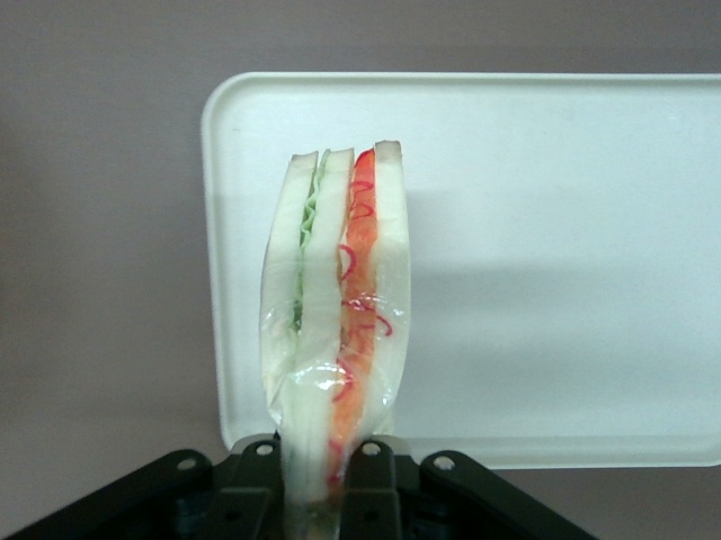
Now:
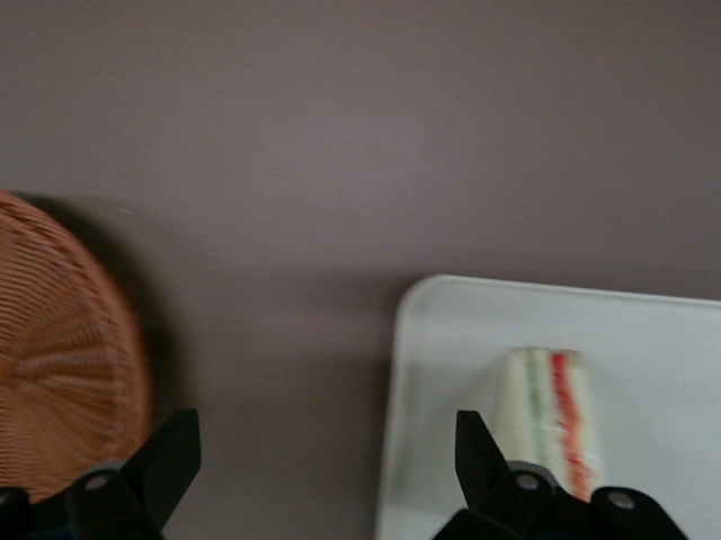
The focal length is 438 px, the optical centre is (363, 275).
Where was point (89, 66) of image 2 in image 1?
out of view
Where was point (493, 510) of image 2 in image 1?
on the gripper
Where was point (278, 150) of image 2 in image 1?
out of view
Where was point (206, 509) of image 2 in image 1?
[20, 406]
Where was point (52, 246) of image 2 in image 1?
out of view
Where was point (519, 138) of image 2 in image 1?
out of view
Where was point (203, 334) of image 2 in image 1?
out of view
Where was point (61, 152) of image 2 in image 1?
out of view
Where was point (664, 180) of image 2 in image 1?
out of view
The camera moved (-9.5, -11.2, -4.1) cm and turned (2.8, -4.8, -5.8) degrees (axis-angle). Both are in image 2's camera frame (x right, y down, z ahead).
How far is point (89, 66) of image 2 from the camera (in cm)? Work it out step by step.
In image 1: out of view, so can't triangulate
Depth: about 32.7 cm
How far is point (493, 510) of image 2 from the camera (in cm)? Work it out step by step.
In image 1: it moves with the camera, so can't triangulate
Depth: about 9.2 cm
